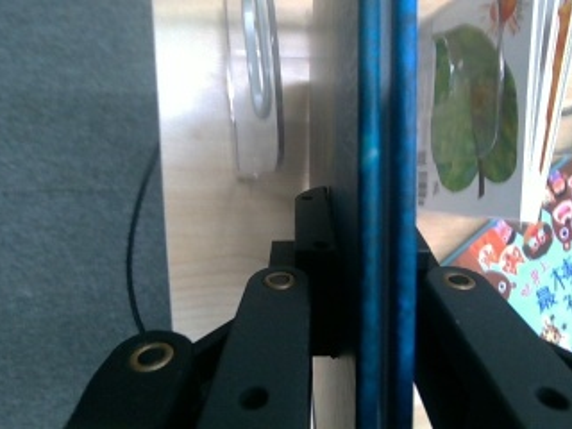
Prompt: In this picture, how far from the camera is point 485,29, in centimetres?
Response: 25.7 cm

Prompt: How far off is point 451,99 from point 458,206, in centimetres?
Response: 8.6 cm

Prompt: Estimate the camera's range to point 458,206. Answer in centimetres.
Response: 31.2 cm

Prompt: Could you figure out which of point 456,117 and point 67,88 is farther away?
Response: point 67,88

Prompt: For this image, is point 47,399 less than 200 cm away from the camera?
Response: yes

